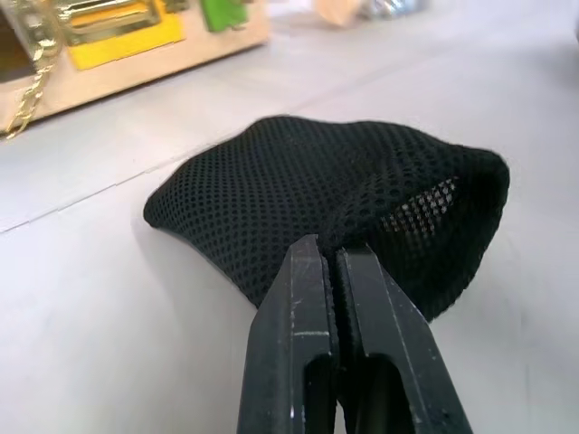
**Range to the point at (90, 64)?**
0.291 metres.

**Range to the point at (82, 397)?**
0.114 metres.

**Range to the point at (159, 238)?**
0.173 metres.

**Range to the point at (450, 221)?**
0.114 metres.

**Range to the point at (311, 319)?**
0.061 metres.

**Range to the point at (155, 299)?**
0.143 metres.

